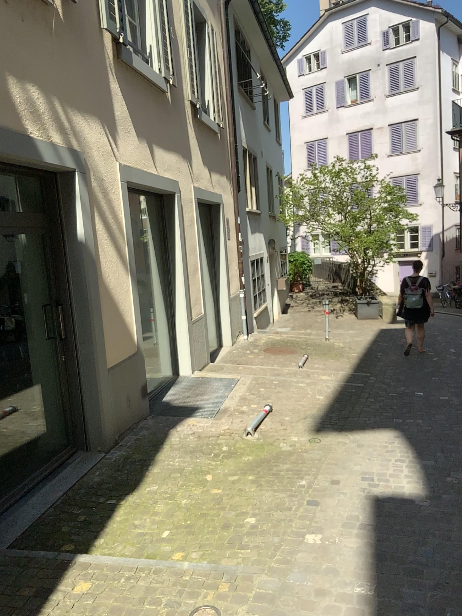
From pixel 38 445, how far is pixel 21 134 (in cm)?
254

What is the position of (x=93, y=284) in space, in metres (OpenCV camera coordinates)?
(-1.21, -0.19, 4.49)

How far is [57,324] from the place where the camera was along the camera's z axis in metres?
4.48

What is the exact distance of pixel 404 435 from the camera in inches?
180

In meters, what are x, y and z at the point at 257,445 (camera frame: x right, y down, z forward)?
(0.23, 1.23, 4.56)

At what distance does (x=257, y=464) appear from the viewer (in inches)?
162

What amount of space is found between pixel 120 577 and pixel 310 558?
100 cm

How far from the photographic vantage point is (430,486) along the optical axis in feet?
11.6

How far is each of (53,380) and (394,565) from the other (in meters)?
3.22

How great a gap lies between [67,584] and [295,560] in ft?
3.87

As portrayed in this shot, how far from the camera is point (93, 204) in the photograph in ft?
15.0

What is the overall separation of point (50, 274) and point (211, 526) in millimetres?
2531

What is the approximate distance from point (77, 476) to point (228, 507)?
4.63 ft

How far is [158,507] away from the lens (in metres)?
3.52

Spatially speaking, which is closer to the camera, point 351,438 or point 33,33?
point 33,33

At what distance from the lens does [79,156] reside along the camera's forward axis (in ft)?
14.3

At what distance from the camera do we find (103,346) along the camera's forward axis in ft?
15.2

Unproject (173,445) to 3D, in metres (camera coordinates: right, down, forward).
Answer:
(-0.54, 1.28, 4.73)

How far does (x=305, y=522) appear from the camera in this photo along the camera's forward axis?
3.12m
